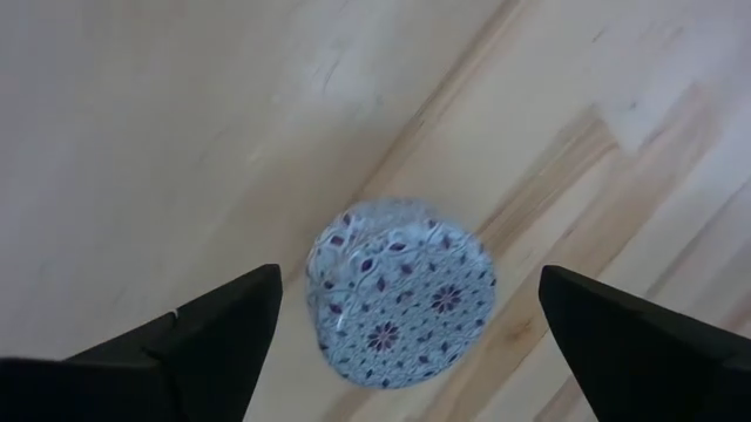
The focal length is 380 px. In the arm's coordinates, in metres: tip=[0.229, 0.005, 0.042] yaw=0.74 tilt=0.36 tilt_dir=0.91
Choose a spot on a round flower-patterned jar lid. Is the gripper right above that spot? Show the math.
Round flower-patterned jar lid: at (400, 269)
Where the gripper would land: (408, 276)
Offset right in the image ≈ -0.002 m
Offset up in the image ≈ 0.002 m
Image right, in the arm's axes = (cos(yaw), sin(yaw)) = (cos(0.74), sin(0.74)) = (0.738, 0.674)
Image up, in the arm's axes = (-sin(yaw), cos(yaw)) = (-0.674, 0.738)
Move = offset right * image right + offset up * image up = -0.002 * (0.738, 0.674) + 0.002 * (-0.674, 0.738) = (-0.003, 0.000) m
Goal = tip + move = (0.229, 0.005) + (-0.003, 0.000) = (0.226, 0.005) m
Distance to move = sqrt((-0.003)^2 + 0.000^2) = 0.003 m
Lined up (within 0.02 m)? 0.003 < 0.02, so yes
